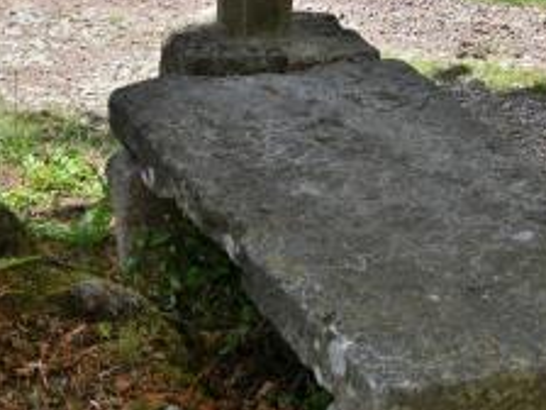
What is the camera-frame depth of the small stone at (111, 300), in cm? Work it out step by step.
Edges: (69, 287), (144, 311)
Real span across the line of sight: about 18.9 cm
Span in the image = sqrt((144 - 69)^2 + (311 - 287)^2) = 79 px
Focal length: about 1360 px
Distance from the camera = focal length * real span / span in the image = 1360 * 18.9 / 79 = 325.4 cm
